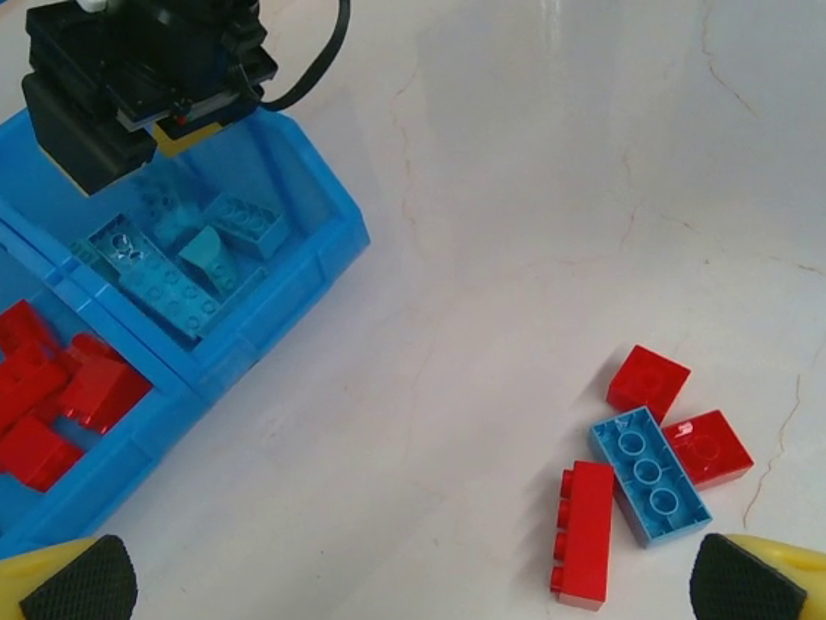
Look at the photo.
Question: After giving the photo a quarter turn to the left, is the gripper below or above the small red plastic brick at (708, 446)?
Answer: Below.

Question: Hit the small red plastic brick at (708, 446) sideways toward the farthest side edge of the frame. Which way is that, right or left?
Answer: Left.

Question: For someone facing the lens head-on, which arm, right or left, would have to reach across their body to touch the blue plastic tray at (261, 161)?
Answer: Left.

